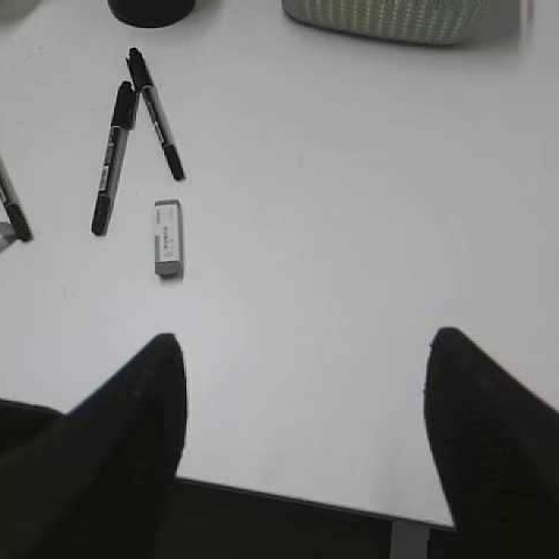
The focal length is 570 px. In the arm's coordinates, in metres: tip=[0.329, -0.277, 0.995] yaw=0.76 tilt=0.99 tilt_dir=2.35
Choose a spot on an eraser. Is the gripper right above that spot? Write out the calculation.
Eraser: at (167, 214)
Where the gripper would land: (317, 526)
Error right in the image ≈ -0.094 m
Error up in the image ≈ 0.179 m
Image right, in the arm's axes = (cos(yaw), sin(yaw)) = (cos(0.76), sin(0.76)) = (0.725, 0.689)
Image up, in the arm's axes = (-sin(yaw), cos(yaw)) = (-0.689, 0.725)
Move = error right × image right + error up × image up = -0.094 × (0.725, 0.689) + 0.179 × (-0.689, 0.725) = (-0.191, 0.065) m
Goal = tip + move = (0.329, -0.277) + (-0.191, 0.065) = (0.138, -0.212) m
Length of the move = √((-0.191)² + 0.065²) = 0.202 m
Lined up (within 0.02 m)? 0.202 ≥ 0.02, so no
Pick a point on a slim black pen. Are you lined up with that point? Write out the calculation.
Slim black pen: at (122, 119)
Where the gripper would land: (317, 526)
Error right in the image ≈ -0.135 m
Error up in the image ≈ 0.265 m
Image right, in the arm's axes = (cos(yaw), sin(yaw)) = (cos(0.76), sin(0.76)) = (0.725, 0.689)
Image up, in the arm's axes = (-sin(yaw), cos(yaw)) = (-0.689, 0.725)
Move = error right × image right + error up × image up = -0.135 × (0.725, 0.689) + 0.265 × (-0.689, 0.725) = (-0.280, 0.099) m
Goal = tip + move = (0.329, -0.277) + (-0.280, 0.099) = (0.049, -0.178) m
Length of the move = √((-0.280)² + 0.099²) = 0.297 m
Lined up (within 0.02 m)? 0.297 ≥ 0.02, so no
